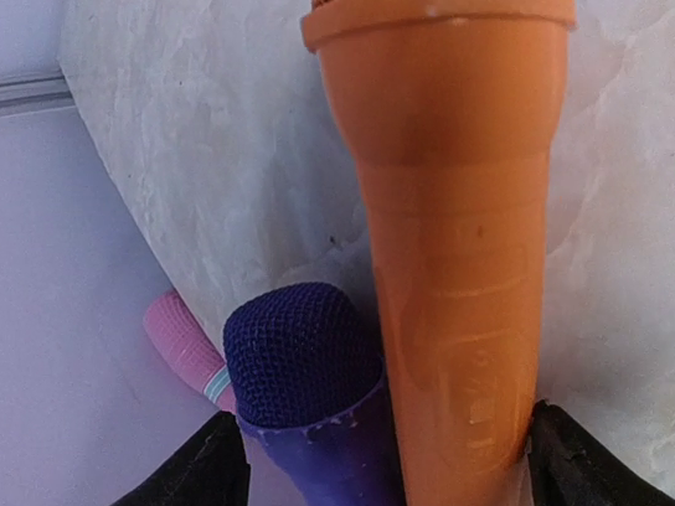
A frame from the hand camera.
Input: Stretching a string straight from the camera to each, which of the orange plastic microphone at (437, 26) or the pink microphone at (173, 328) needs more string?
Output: the pink microphone
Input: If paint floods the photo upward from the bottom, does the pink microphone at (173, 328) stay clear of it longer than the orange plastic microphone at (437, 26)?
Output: no
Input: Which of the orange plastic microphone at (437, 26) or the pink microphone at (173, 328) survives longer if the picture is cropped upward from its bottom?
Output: the orange plastic microphone
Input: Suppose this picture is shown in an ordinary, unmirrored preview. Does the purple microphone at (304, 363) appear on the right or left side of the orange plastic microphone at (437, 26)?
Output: left
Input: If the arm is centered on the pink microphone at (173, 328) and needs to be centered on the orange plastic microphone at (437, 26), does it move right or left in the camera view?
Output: right
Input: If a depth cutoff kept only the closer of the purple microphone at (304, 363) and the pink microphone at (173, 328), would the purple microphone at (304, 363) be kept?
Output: yes
